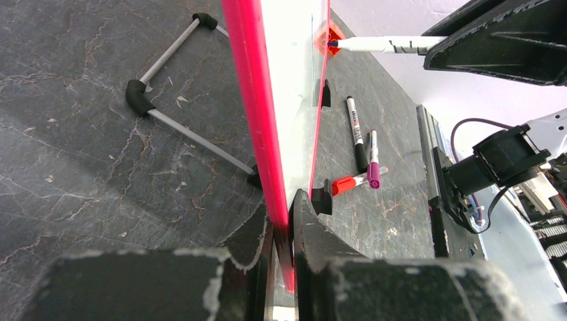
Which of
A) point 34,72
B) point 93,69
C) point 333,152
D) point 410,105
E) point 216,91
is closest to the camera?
point 34,72

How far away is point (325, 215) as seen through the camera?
261 millimetres

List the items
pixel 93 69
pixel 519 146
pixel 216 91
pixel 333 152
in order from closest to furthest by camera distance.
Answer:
1. pixel 93 69
2. pixel 216 91
3. pixel 333 152
4. pixel 519 146

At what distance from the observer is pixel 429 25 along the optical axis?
26.38 inches

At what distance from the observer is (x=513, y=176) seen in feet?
1.519

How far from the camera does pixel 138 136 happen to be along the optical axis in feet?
0.587

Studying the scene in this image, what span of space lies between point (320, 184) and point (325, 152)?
2.09 inches

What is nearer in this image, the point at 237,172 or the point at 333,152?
the point at 237,172

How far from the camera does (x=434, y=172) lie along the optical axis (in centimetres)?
54.1

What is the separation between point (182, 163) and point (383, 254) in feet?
0.702

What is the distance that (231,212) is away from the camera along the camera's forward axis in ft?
0.640

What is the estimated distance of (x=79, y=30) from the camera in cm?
18.9

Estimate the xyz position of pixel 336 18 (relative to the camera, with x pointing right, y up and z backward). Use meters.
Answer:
(0.112, 0.333, -0.669)

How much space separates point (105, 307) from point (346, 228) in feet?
0.844

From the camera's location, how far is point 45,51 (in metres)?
0.167

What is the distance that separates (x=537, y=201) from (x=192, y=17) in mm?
1573

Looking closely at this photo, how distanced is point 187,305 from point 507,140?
1.840 ft

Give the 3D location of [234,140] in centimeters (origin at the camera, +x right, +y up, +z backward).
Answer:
(-4.3, 1.7, -23.2)

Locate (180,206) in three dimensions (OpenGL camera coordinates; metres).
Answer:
(-0.065, -0.027, -0.174)

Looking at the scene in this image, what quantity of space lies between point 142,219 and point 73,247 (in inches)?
1.28

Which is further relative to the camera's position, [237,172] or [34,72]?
[237,172]

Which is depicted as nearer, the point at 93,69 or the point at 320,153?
the point at 93,69

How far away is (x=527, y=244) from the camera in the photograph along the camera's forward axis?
74.6 centimetres
